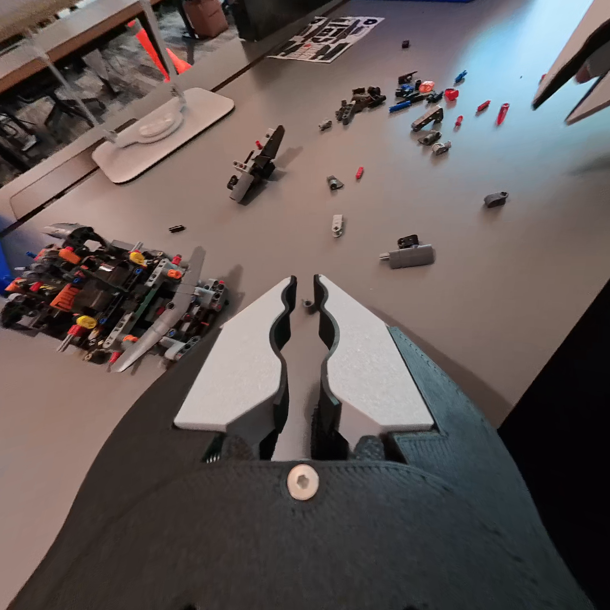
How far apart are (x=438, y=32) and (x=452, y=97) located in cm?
18.6

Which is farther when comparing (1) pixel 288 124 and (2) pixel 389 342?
(1) pixel 288 124

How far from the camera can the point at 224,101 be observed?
1.365ft

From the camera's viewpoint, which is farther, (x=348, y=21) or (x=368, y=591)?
(x=348, y=21)

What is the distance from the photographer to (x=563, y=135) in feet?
0.756

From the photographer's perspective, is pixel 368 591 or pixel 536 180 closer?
pixel 368 591

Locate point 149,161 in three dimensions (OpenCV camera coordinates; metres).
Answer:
(-0.229, -0.211, 0.376)

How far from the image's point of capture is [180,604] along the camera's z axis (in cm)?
3.6

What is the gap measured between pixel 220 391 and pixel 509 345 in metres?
0.177

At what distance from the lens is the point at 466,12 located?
381 mm

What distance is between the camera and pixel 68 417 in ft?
0.687

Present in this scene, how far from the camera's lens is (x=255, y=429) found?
0.226 feet

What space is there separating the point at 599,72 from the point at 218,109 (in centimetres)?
44.0

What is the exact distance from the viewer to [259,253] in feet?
0.813

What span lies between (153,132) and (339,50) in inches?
12.89

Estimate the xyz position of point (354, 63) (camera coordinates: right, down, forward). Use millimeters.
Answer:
(75, -364, 386)

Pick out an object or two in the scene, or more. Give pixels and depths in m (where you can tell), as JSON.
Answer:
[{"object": "part-built lego car", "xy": [109, 304], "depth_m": 0.210}, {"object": "tabletop", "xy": [462, 330], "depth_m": 0.172}, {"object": "printed sheet", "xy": [325, 37], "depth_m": 0.456}, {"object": "smaller black-and-grey sub-assembly", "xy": [256, 165], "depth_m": 0.284}, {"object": "small grey connector", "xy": [308, 304]}]

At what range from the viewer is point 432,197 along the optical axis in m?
0.232
